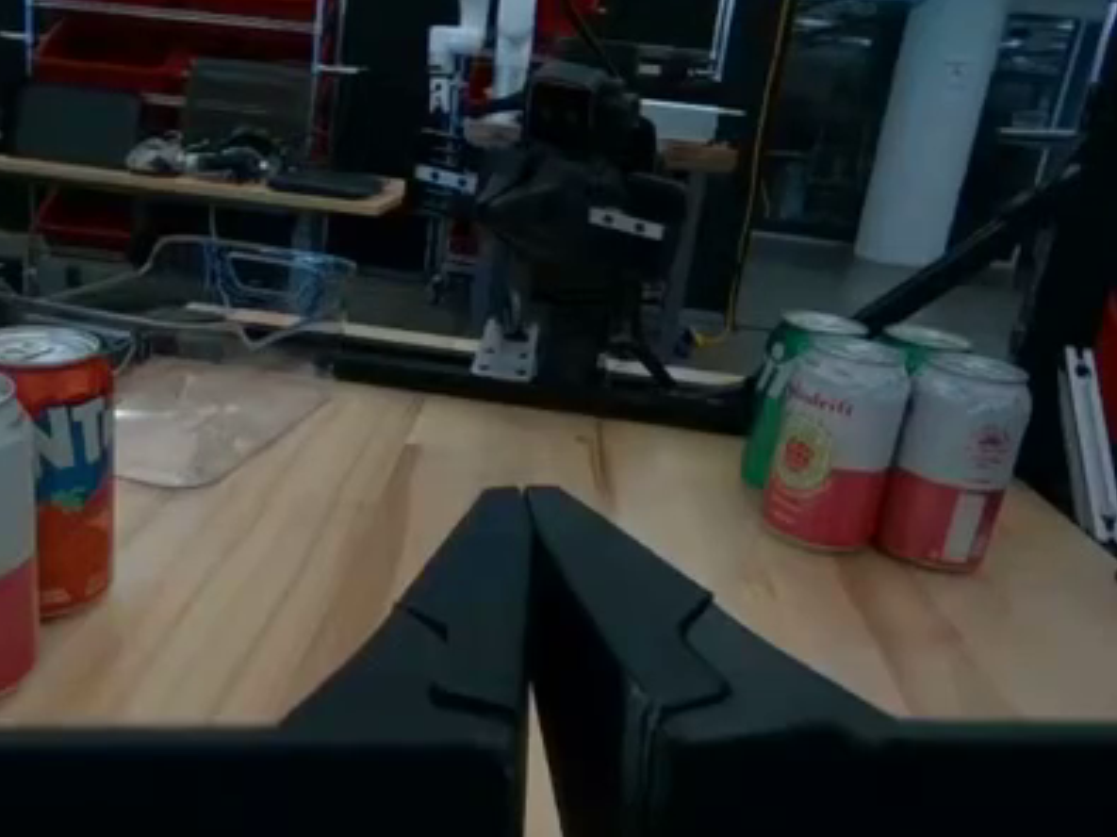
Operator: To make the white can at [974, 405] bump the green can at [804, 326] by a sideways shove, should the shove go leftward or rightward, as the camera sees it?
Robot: leftward
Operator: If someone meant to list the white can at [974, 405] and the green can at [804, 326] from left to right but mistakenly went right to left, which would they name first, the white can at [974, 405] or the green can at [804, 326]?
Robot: the white can
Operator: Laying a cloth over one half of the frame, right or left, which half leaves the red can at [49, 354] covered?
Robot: left
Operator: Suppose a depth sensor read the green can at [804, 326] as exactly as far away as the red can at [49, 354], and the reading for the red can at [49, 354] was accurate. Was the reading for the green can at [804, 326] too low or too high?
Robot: too low
